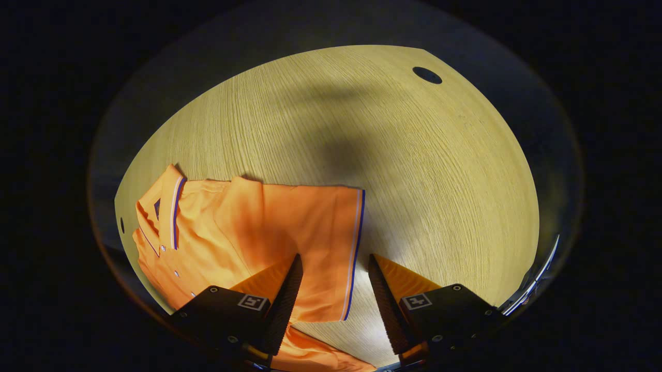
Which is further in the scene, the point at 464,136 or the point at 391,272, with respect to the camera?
the point at 464,136

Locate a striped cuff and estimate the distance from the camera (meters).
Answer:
[356,243], 0.141 meters

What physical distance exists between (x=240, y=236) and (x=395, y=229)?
15.1cm

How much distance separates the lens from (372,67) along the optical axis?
18.2 centimetres

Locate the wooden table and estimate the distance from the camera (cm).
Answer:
(414,181), 15.1 cm

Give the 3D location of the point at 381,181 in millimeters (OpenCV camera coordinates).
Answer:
(47, -10, 151)

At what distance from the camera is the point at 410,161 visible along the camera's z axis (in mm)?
154

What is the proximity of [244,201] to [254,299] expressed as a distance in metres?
0.111

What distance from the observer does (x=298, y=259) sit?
0.430 feet

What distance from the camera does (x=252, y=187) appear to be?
0.150 metres

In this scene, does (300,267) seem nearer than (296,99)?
Yes

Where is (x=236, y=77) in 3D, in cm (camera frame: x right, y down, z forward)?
(-16.5, -22.1, 18.6)

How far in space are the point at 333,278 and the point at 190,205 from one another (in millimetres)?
184

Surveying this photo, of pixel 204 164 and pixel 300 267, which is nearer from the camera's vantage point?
pixel 300 267

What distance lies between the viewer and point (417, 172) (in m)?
0.152

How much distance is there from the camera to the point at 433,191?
0.149m

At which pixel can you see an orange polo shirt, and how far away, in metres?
[248,232], 0.143 metres

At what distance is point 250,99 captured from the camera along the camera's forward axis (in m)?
0.173

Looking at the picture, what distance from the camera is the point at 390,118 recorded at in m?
0.164

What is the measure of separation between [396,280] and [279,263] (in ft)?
0.303
